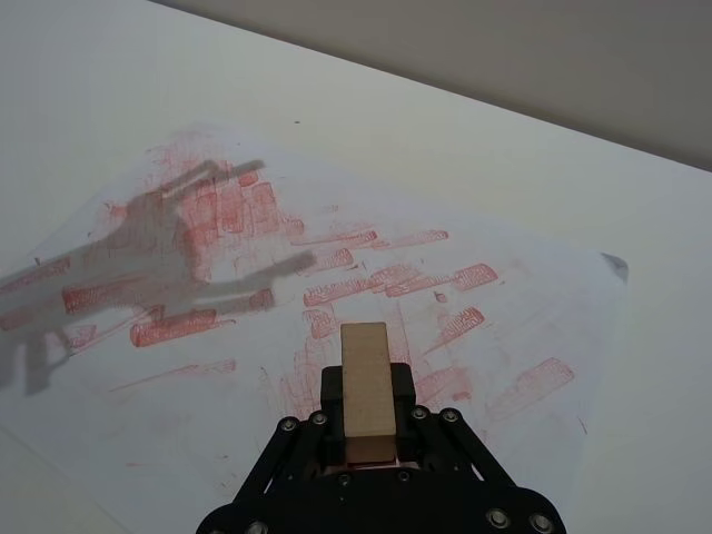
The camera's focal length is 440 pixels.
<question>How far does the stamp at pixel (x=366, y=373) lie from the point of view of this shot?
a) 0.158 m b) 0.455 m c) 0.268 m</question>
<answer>a) 0.158 m</answer>
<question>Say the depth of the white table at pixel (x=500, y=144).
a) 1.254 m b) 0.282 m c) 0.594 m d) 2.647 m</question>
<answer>b) 0.282 m</answer>
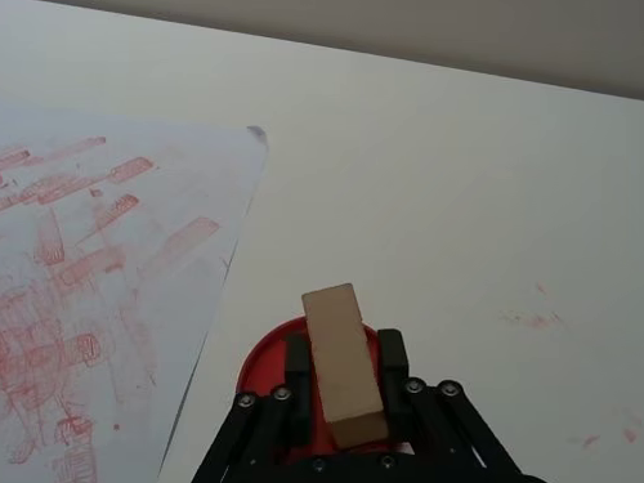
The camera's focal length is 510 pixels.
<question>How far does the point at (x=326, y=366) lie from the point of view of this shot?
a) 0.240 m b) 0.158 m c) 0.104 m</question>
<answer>b) 0.158 m</answer>
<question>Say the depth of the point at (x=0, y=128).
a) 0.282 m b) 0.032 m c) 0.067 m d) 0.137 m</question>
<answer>a) 0.282 m</answer>
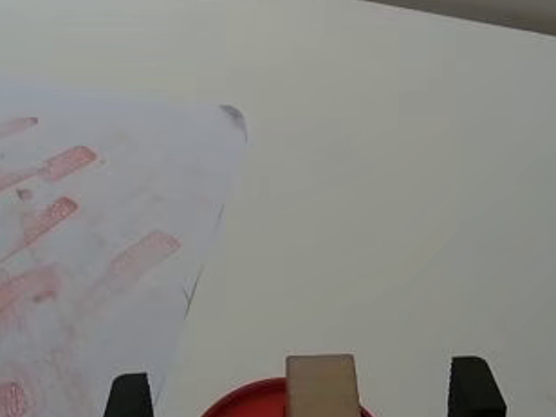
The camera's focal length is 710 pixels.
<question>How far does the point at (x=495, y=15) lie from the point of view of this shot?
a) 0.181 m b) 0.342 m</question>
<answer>b) 0.342 m</answer>
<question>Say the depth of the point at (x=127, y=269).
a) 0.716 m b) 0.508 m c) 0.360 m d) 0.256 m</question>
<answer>d) 0.256 m</answer>
